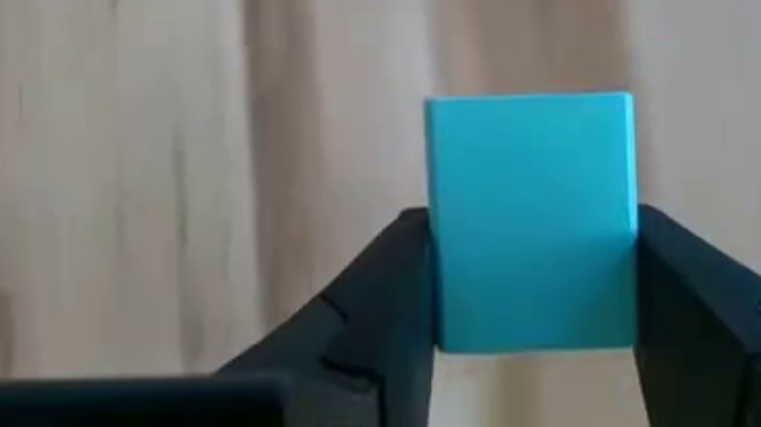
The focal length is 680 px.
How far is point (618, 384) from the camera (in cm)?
14.8
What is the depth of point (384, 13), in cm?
15.9
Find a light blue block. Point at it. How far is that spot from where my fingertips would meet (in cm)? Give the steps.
Where the fingertips would meet: pixel (526, 235), depth ~ 10.9 cm
Light blue block: pixel (533, 154), depth ~ 9.6 cm
Forward = object depth - fingertip depth = 9.6 - 10.9 = -1.3 cm
Right of the fingertips ~ 0.0 cm
Down from the fingertips ~ -1.4 cm
Straight-line distance = sqrt(forward**2 + right**2 + down**2) = sqrt((-1.3)**2 + 0.0**2 + (-1.4)**2) = 1.9 cm
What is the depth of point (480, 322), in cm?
9.5
